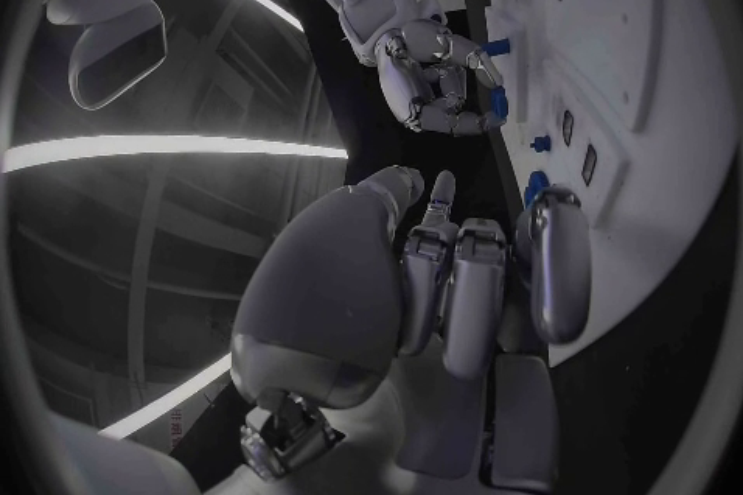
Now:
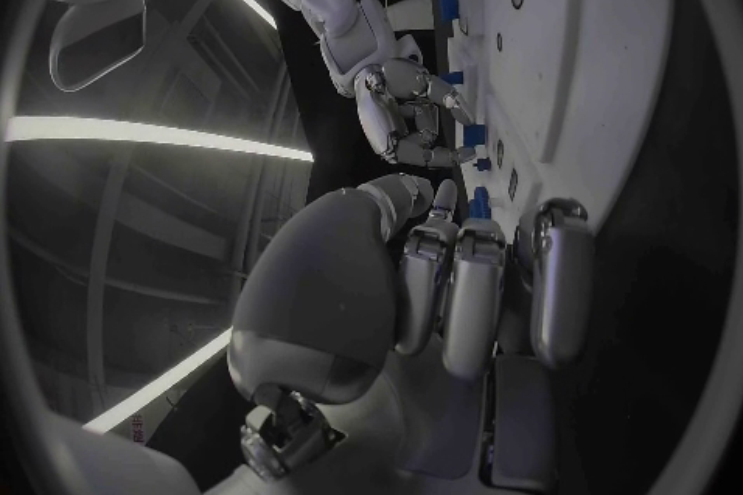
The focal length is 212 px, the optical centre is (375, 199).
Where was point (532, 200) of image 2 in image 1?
[618, 182]
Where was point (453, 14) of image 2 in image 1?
out of view
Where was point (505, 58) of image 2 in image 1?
[569, 7]
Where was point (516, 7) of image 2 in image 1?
out of view
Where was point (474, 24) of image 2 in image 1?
out of view
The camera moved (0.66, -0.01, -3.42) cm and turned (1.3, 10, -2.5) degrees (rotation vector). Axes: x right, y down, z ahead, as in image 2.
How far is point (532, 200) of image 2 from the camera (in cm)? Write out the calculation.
In image 1: (618, 182)
Lens distortion: too large to triangulate
Depth by eye ≈ 12.6 cm
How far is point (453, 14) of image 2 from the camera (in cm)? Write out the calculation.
In image 1: out of view, so can't triangulate
Depth by eye ≈ 23.0 cm
